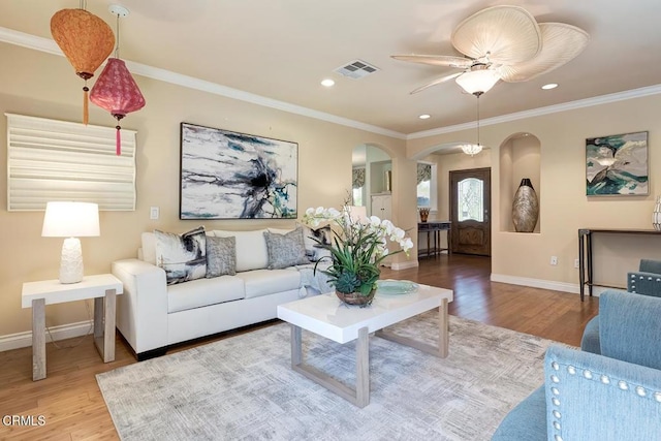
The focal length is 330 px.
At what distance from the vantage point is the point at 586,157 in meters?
4.37

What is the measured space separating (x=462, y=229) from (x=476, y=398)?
7.01 meters

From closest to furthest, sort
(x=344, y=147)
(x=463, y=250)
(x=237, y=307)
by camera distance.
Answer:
(x=237, y=307)
(x=344, y=147)
(x=463, y=250)

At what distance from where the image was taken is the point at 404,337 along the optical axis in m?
2.81

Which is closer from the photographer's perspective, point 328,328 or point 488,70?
point 328,328

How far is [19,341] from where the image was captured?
2729 mm

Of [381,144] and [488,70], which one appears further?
[381,144]

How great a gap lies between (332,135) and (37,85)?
134 inches

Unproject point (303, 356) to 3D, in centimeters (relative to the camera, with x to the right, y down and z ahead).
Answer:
(-21, 104, 251)

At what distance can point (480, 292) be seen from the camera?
4.52 metres

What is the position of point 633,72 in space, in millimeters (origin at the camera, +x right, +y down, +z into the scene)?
(3160, -1540, 3447)

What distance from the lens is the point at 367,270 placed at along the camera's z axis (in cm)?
218

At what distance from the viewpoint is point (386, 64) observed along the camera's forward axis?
324 centimetres

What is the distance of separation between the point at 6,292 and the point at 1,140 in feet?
4.01

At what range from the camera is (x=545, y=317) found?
11.4 ft

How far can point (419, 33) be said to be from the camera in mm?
2680

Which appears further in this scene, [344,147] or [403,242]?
[344,147]

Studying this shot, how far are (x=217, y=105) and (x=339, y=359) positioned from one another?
309cm

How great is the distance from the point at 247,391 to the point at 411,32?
9.49ft

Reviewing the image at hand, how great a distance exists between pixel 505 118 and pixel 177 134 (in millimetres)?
4619

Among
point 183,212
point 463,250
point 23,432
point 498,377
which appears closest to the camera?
point 23,432

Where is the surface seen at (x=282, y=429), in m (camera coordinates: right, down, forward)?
(-0.25, 1.07, 1.70)

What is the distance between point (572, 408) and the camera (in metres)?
0.77
